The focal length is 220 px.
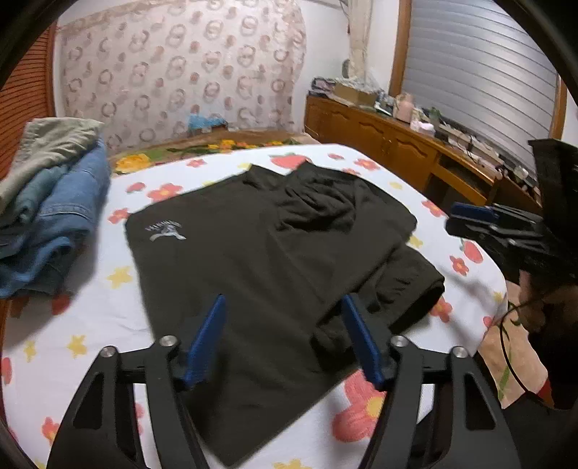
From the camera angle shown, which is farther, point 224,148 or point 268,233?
point 224,148

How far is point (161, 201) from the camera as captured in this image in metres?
0.250

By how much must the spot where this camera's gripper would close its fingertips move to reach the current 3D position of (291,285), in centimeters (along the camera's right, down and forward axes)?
(0.7, 0.1, 5.2)

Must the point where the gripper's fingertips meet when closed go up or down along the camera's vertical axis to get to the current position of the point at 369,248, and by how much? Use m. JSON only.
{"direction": "up", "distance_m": 0.029}

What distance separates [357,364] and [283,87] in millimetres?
2261

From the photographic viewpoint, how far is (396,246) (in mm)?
200

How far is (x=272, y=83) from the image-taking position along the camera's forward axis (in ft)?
5.606

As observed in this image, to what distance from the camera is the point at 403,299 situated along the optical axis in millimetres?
153

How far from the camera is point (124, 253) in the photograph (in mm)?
198

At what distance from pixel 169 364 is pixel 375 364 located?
7.1cm

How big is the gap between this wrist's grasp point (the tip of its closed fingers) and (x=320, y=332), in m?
0.046

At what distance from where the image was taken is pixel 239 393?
11.9 cm

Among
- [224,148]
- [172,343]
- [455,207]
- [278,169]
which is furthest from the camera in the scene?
[224,148]

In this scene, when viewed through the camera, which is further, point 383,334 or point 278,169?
point 278,169

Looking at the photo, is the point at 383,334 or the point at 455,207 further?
the point at 455,207

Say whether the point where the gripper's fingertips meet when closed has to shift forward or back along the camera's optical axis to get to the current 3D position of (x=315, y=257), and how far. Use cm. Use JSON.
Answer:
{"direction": "forward", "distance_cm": 7.8}

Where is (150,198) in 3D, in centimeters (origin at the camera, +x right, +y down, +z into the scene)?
(-19.0, -6.3, 27.3)

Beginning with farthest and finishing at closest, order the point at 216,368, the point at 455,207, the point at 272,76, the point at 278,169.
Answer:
the point at 272,76 > the point at 278,169 > the point at 455,207 > the point at 216,368

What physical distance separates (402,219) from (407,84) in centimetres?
198.7

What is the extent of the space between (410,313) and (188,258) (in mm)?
207

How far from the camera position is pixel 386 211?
0.264 m

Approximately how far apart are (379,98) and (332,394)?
6.910 ft

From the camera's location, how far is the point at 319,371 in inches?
5.41

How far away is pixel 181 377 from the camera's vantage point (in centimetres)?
5.8

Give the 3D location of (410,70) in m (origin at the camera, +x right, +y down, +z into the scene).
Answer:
(1.102, -1.497, 1.268)

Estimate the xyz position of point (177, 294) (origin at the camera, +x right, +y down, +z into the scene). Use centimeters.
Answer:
(-8.5, 4.2, 16.2)

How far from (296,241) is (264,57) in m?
2.112
